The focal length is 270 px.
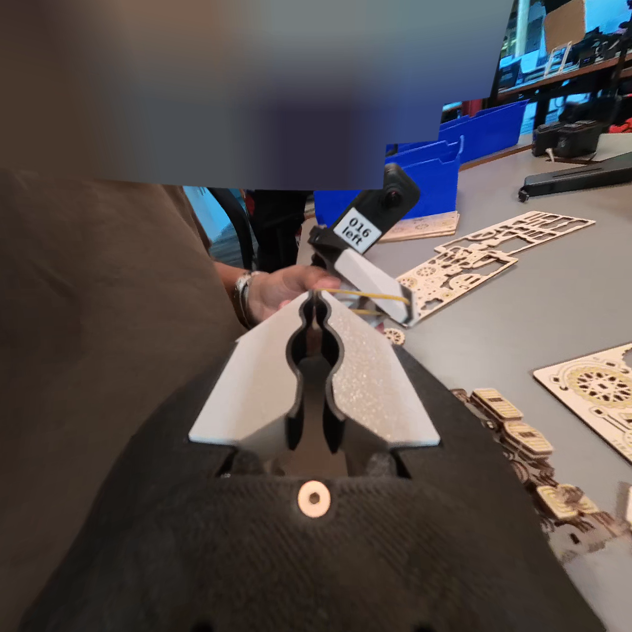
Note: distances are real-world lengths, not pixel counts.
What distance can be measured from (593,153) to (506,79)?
528.8cm

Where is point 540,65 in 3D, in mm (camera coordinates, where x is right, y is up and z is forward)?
(3890, 4340, 4585)

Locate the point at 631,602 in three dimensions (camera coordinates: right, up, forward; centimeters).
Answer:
(12.6, -11.5, 10.6)

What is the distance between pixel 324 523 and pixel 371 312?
4.90 inches

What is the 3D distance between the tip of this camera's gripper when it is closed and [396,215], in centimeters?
14.8

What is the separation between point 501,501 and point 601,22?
602.4 cm

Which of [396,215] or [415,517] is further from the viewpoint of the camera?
[396,215]

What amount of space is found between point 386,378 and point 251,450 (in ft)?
0.141

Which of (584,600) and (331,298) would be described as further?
(331,298)

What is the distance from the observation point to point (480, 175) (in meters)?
0.658

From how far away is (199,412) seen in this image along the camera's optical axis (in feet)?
0.230

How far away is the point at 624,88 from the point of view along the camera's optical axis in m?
1.680

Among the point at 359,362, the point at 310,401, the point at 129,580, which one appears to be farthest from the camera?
the point at 310,401

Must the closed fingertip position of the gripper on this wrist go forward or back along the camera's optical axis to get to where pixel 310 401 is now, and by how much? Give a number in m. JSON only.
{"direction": "forward", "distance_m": 0.088}

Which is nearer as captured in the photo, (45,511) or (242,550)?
(242,550)

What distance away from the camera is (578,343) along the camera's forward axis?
20.7cm

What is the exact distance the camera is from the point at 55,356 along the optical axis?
108mm

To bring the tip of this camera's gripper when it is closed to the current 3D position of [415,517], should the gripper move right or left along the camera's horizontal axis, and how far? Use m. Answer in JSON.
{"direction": "right", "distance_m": 0.018}

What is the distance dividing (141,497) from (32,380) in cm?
8.7

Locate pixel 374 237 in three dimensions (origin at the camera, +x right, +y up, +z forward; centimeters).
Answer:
(5.8, 7.9, 26.4)

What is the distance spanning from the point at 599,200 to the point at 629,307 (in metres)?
0.265

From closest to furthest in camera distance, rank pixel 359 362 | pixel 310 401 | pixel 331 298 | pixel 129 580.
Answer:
pixel 129 580
pixel 359 362
pixel 331 298
pixel 310 401

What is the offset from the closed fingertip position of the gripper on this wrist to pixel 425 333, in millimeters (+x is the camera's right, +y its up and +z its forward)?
(110, -33, 115)

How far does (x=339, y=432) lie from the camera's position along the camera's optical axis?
72 mm

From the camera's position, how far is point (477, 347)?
0.764ft

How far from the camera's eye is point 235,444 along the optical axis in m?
0.063

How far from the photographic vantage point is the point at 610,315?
0.219 metres
